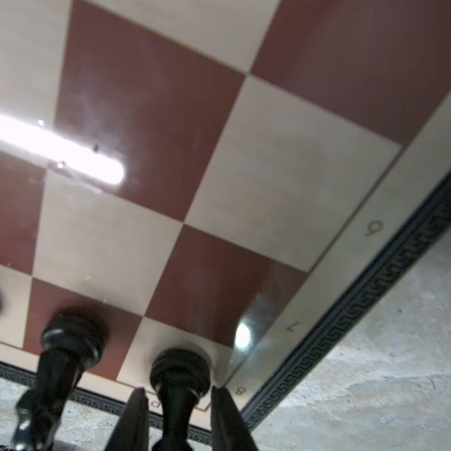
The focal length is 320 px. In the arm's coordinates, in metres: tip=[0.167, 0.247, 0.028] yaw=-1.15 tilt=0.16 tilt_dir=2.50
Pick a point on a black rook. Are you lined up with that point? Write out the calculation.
Black rook: at (175, 434)
Where the gripper would land: (178, 383)
Offset right in the image ≈ 0.003 m
Offset up in the image ≈ 0.011 m, ignoring height (the point only appears below the landing spot because of the viewpoint)
Image right, in the arm's axes = (cos(yaw), sin(yaw)) = (cos(-1.15), sin(-1.15)) = (0.408, -0.913)
Image up, in the arm's axes = (-sin(yaw), cos(yaw)) = (0.913, 0.408)
Move = offset right × image right + offset up × image up = 0.003 × (0.408, -0.913) + 0.011 × (0.913, 0.408) = (0.011, 0.002) m
Goal = tip + move = (0.167, 0.247) + (0.011, 0.002) = (0.178, 0.249) m
Distance to move = √(0.011² + 0.002²) = 0.011 m
Lined up (within 0.02 m)? 0.011 < 0.02, so yes
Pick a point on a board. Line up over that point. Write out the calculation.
Board: at (105, 70)
Where the gripper would land: (178, 383)
Offset right in the image ≈ -0.012 m
Offset up in the image ≈ 0.085 m
Image right, in the arm's axes = (cos(yaw), sin(yaw)) = (cos(-1.15), sin(-1.15)) = (0.408, -0.913)
Image up, in the arm's axes = (-sin(yaw), cos(yaw)) = (0.913, 0.408)
Move = offset right × image right + offset up × image up = -0.012 × (0.408, -0.913) + 0.085 × (0.913, 0.408) = (0.073, 0.046) m
Goal = tip + move = (0.167, 0.247) + (0.073, 0.046) = (0.240, 0.293) m
Distance to move = √(0.073² + 0.046²) = 0.086 m
Lined up already (within 0.02 m)? 0.086 ≥ 0.02, so no
